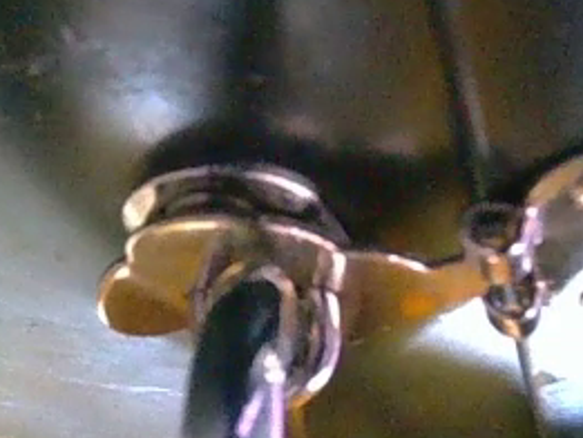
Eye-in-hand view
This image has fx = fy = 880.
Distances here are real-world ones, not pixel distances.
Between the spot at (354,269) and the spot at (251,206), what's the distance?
1.1 cm.
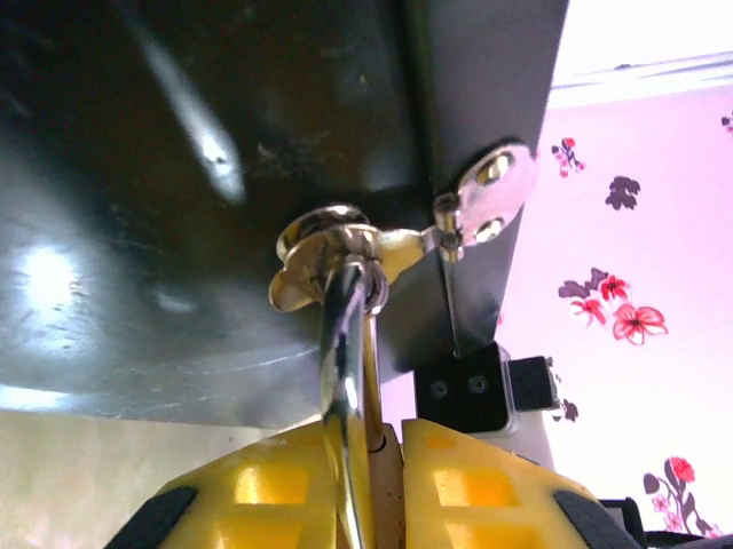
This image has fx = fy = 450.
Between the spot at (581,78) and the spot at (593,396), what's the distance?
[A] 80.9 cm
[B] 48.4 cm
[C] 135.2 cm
B
